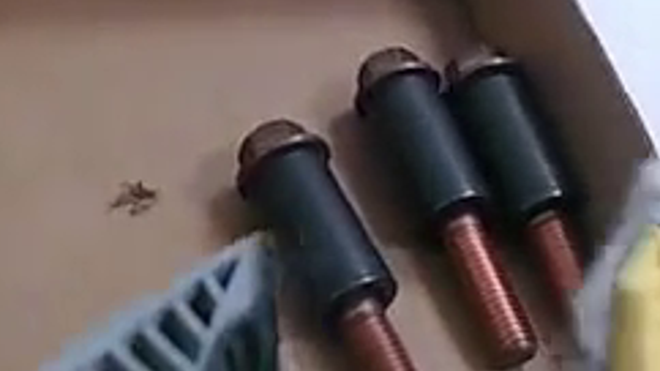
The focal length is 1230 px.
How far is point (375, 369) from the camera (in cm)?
22.8
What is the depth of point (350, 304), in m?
0.233
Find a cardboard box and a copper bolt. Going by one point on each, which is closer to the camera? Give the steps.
Cardboard box: at (45, 25), depth: about 29.1 cm
Copper bolt: at (492, 301), depth: about 24.5 cm
Depths: 24.5 < 29.1
Closer: copper bolt
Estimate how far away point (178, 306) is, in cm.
11.3
